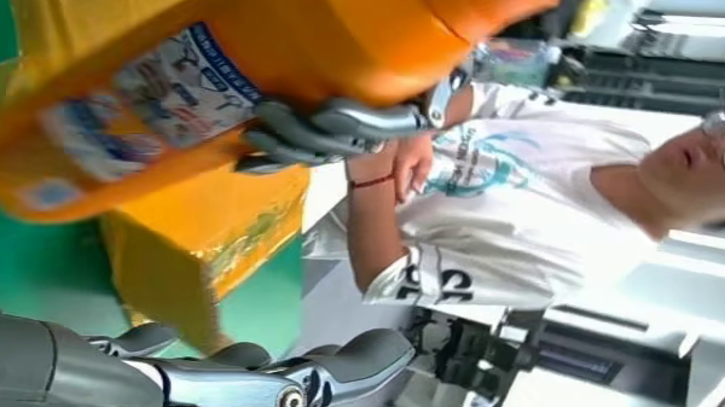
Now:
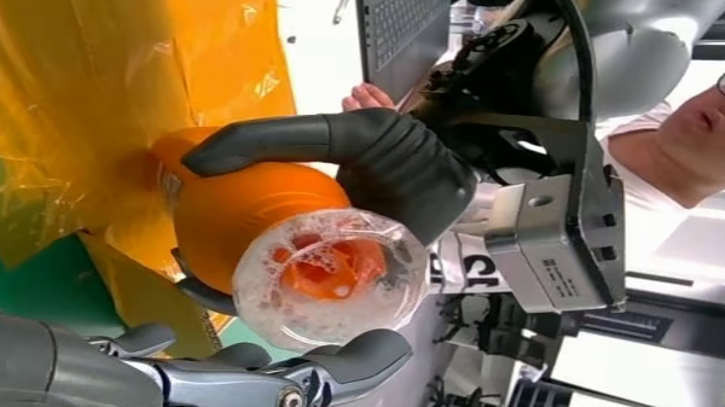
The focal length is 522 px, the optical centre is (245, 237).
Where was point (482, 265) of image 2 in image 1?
[459, 279]
